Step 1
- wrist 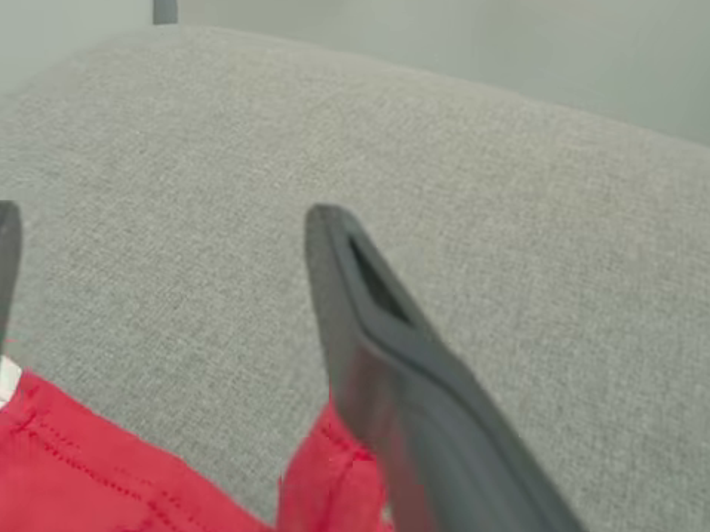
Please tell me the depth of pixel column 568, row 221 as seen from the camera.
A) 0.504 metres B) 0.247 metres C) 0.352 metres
C
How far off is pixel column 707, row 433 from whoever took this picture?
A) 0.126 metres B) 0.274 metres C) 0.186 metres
B
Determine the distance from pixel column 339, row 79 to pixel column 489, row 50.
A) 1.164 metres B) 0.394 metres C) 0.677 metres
A
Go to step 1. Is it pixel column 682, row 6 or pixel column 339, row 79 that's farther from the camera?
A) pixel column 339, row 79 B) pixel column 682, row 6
B
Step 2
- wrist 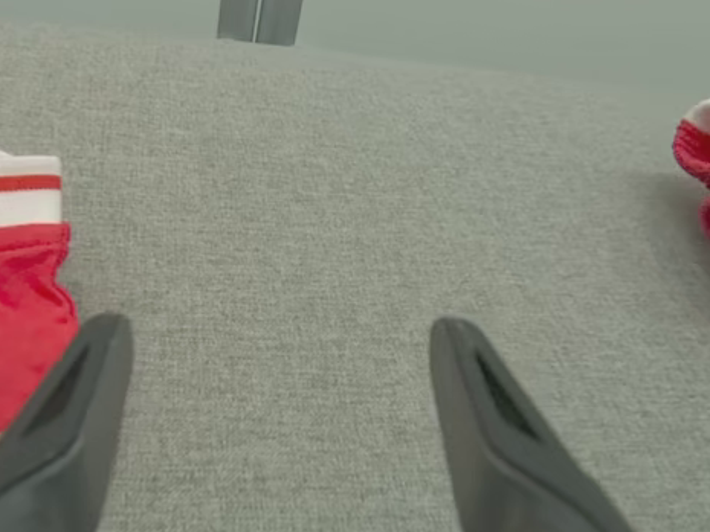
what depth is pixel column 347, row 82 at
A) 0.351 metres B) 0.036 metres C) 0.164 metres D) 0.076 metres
A
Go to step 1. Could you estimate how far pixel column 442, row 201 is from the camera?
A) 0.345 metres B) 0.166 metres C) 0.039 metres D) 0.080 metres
A
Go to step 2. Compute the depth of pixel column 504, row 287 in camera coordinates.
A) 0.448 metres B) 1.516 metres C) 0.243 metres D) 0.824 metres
C
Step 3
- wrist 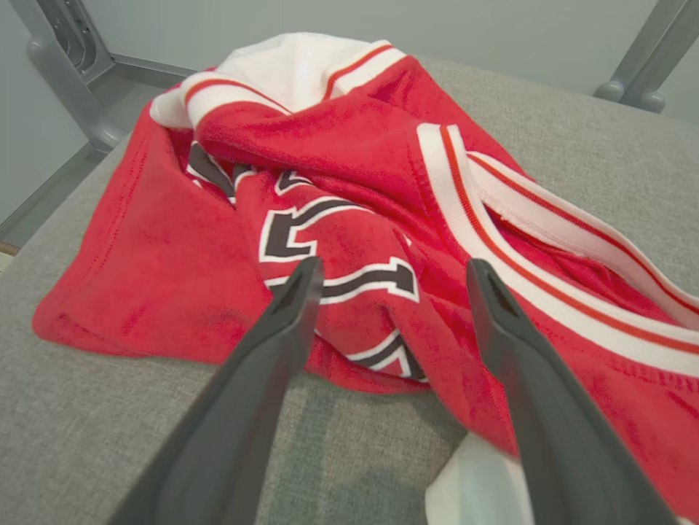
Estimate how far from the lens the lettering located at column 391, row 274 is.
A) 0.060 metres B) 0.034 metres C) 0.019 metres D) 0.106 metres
D
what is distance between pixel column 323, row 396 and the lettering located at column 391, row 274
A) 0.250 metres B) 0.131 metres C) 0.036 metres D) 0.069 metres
D
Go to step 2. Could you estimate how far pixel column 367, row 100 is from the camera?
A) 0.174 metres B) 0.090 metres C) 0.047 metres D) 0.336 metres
D
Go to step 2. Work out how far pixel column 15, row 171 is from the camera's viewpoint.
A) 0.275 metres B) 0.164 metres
B
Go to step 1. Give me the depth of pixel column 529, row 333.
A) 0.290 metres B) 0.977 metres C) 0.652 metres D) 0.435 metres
A
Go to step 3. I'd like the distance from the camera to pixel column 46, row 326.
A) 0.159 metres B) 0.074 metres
A
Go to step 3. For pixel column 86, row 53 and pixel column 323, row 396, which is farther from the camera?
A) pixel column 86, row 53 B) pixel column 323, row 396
A
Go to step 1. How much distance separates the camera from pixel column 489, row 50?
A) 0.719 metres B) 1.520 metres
B
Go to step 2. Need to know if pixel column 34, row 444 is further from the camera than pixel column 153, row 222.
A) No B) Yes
A
